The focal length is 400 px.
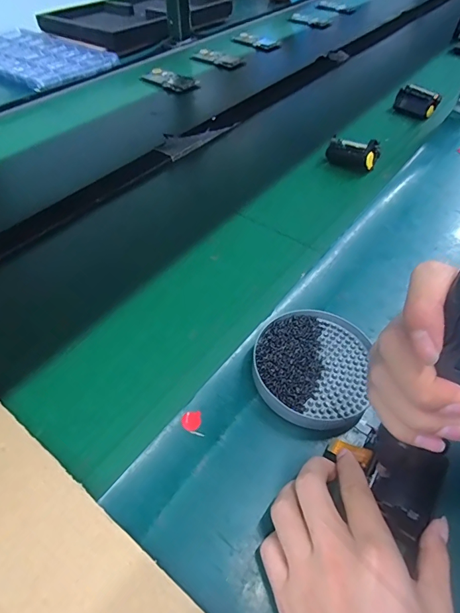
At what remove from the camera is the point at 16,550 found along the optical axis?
0.272 meters

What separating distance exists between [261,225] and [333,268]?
12.2 centimetres

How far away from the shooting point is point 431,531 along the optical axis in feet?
0.896

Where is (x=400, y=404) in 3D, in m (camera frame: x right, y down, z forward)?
(0.089, 0.052, 0.211)

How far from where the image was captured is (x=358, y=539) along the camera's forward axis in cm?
23.9

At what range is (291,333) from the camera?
0.384 meters

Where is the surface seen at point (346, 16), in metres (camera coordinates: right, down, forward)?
(0.371, -0.919, 1.273)

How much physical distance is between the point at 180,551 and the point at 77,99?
802mm

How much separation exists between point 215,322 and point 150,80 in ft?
2.152

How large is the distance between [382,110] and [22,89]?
0.718m

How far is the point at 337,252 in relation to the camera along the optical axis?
484 mm

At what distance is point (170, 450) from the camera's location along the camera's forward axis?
0.325 metres

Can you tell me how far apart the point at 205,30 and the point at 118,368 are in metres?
1.016

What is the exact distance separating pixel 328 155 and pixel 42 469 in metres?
0.580

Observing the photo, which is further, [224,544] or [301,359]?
[301,359]

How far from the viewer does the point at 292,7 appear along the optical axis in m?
1.240

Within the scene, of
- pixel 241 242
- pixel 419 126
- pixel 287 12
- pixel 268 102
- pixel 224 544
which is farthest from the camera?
pixel 287 12

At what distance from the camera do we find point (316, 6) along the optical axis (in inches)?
51.01

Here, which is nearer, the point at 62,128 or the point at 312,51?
the point at 62,128

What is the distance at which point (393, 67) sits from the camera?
1.380 meters

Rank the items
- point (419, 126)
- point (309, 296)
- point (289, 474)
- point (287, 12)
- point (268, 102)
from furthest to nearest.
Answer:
point (287, 12) > point (268, 102) > point (419, 126) > point (309, 296) > point (289, 474)

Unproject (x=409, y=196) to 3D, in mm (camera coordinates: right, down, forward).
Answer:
(254, -156, 567)

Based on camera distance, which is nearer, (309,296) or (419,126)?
(309,296)
